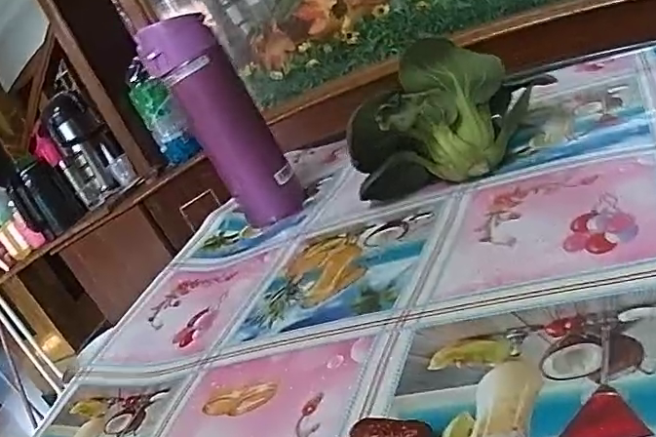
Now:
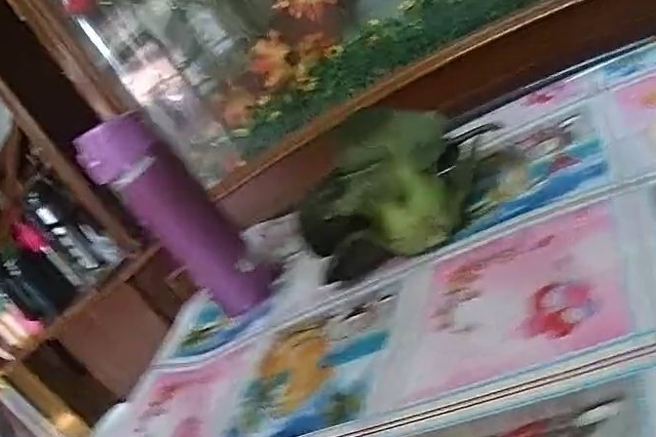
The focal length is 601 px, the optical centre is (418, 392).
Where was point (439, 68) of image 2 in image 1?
[482, 42]
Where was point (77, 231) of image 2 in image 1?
[95, 150]
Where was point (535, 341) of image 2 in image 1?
[577, 255]
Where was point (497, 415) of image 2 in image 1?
[537, 309]
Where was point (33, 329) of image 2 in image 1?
[36, 241]
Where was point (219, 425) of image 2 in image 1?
[239, 315]
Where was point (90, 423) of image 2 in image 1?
[75, 346]
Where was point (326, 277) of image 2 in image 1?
[363, 194]
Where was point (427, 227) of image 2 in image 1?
[473, 156]
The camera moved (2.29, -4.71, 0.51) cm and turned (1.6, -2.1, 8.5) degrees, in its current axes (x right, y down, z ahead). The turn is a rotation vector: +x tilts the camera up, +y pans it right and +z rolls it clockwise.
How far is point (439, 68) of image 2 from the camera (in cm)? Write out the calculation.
Match in image 1: (482, 42)
Lens distortion: too large to triangulate
Depth by eye ≈ 109.6 cm
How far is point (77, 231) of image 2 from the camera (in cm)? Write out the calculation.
Match in image 1: (95, 150)
Lens distortion: too large to triangulate
Depth by eye ≈ 161.5 cm
